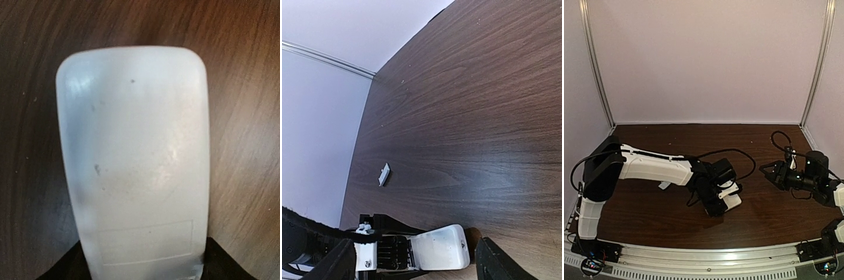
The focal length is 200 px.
Robot, how far forward along the gripper's pointing direction is the remote control at (384,174) from your fingertips? Measure in centimetres. A rough figure will do. Digits only. 33
In image terms, is the remote control at (384,174) left of the end effector? Yep
